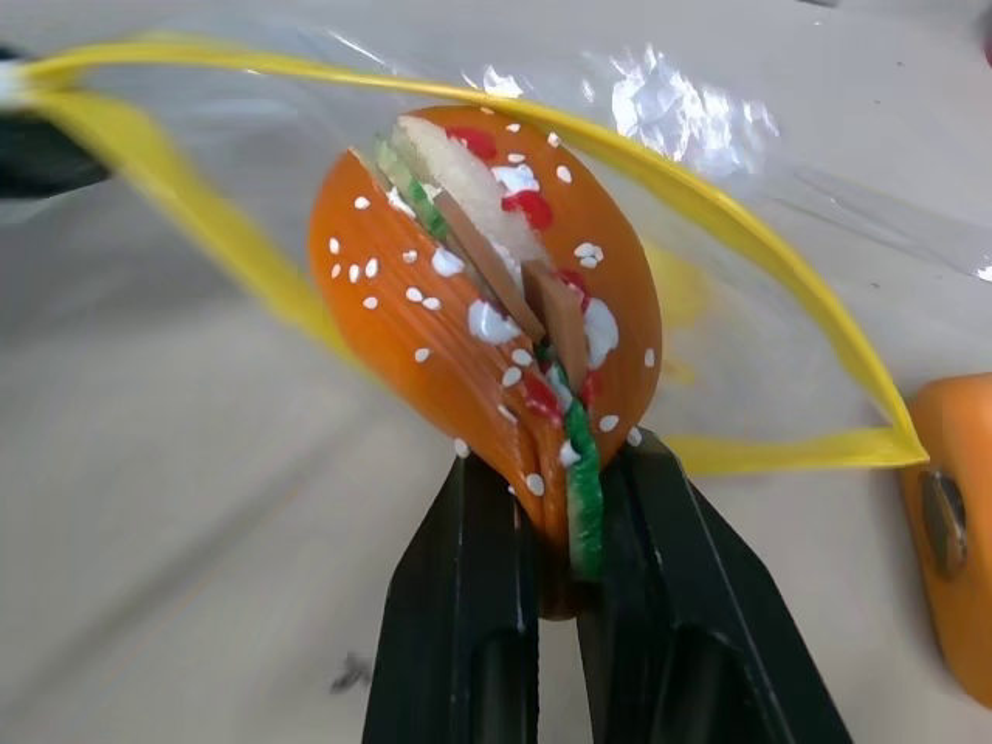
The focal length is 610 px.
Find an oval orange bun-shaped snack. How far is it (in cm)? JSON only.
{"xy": [419, 310], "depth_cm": 7.2}
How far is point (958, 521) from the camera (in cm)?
13.5
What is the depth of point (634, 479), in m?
0.069
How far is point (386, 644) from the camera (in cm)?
5.9
